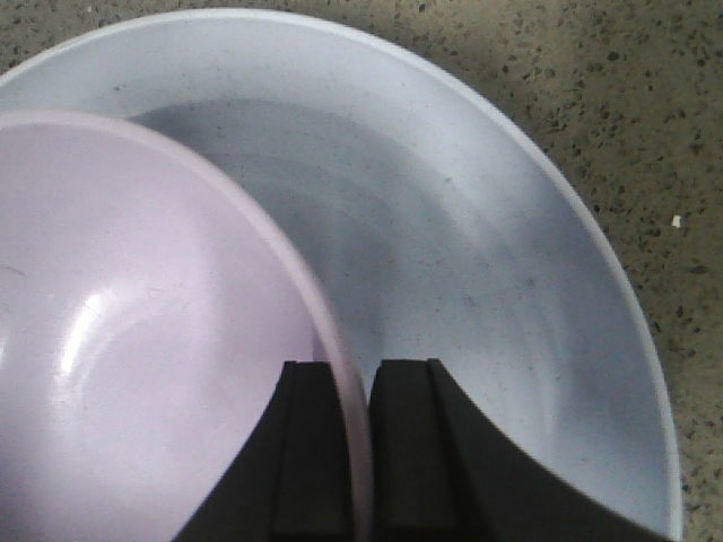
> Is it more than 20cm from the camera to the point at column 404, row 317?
no
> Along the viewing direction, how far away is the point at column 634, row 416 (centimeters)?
It's about 12.7cm away.
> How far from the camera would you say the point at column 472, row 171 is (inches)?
The point at column 472, row 171 sits about 5.7in away.
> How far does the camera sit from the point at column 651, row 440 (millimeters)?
Somewhere near 124mm.
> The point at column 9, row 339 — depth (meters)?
0.151m or so.
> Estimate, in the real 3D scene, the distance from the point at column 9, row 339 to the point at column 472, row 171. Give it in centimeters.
Close to 13.1cm.
